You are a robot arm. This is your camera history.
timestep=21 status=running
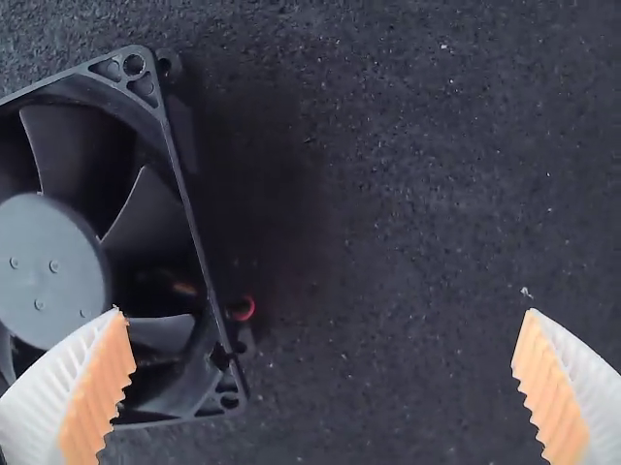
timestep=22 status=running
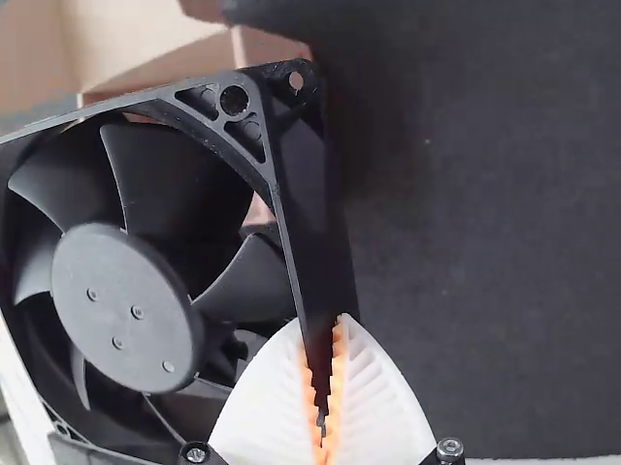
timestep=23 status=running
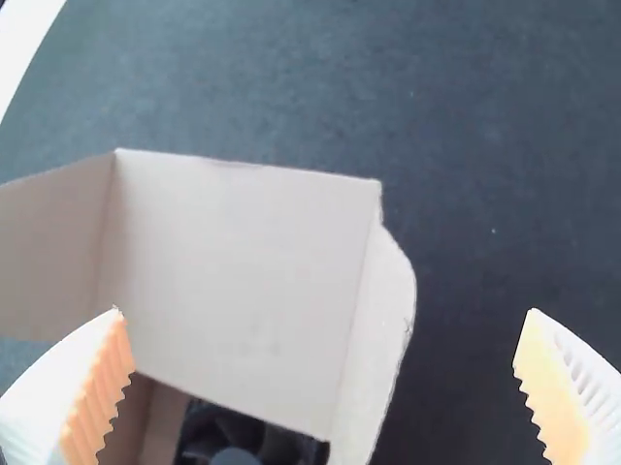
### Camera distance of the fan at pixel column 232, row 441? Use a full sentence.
The distance between the lens and the fan at pixel column 232, row 441 is 31.9cm.

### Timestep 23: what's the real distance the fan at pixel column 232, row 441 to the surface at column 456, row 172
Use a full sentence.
The surface at column 456, row 172 lies at a distance from the fan at pixel column 232, row 441 of about 24.1cm.

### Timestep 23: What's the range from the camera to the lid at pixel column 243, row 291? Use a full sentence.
Measured from the camera, the lid at pixel column 243, row 291 is 26.4cm away.

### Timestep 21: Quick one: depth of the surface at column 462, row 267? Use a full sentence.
From the look of it, the surface at column 462, row 267 is 15.6cm from the camera.

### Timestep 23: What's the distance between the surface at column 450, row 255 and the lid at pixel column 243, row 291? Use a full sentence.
The 3D distance between the surface at column 450, row 255 and the lid at pixel column 243, row 291 comes to 15.6cm.

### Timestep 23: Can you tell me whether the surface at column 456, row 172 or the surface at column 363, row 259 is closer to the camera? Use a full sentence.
Weighing the surface at column 456, row 172 against the surface at column 363, row 259 for camera distance, the nearer is the surface at column 363, row 259.

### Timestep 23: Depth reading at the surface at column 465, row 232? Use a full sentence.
The distance between the lens and the surface at column 465, row 232 is 35.6cm.

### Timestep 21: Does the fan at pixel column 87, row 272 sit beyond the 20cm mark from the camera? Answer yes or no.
no

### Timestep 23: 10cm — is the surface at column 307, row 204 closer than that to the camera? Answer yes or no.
no

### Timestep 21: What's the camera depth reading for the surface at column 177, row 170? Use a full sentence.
The surface at column 177, row 170 is at a depth of 11.2cm.

